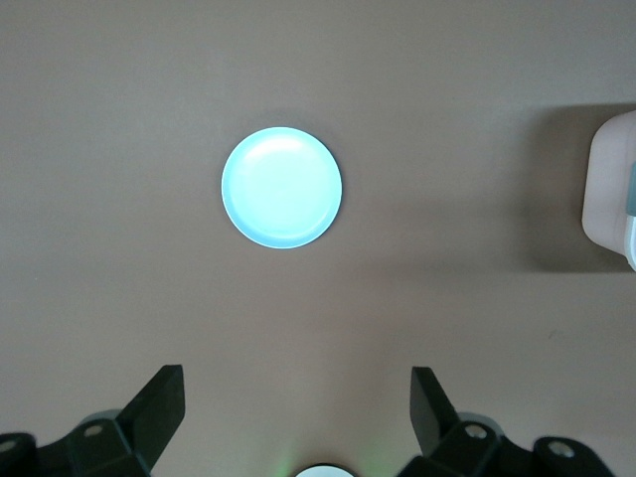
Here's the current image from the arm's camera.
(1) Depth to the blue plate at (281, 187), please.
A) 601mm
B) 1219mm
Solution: A
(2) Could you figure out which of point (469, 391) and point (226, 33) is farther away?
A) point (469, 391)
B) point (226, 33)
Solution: A
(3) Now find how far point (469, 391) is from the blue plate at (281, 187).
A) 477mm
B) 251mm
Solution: A
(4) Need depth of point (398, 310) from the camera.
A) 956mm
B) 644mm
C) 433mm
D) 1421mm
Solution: B
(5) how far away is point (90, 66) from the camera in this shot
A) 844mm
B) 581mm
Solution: B
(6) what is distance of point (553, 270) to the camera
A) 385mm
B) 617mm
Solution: B
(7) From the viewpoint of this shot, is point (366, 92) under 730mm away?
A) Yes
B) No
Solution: A
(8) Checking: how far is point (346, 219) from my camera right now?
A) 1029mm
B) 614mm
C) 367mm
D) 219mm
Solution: B
